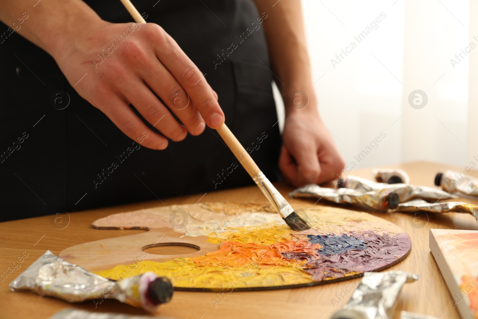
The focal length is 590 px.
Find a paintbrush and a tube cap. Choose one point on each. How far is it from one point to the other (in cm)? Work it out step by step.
Paintbrush: pixel (262, 181), depth ≈ 58.1 cm
Tube cap: pixel (160, 290), depth ≈ 39.3 cm
Gap across the image ≈ 10.1 cm
Depth gap = 58.1 - 39.3 = 18.8 cm
Distance = √(gap across the image² + depth gap²) = √(10.1² + 18.8²) = 21.3 cm
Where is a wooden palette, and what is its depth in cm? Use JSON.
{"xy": [243, 246], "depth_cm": 50.7}
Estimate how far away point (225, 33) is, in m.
0.729
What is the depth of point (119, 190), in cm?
68.3
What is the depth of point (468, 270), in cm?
41.7
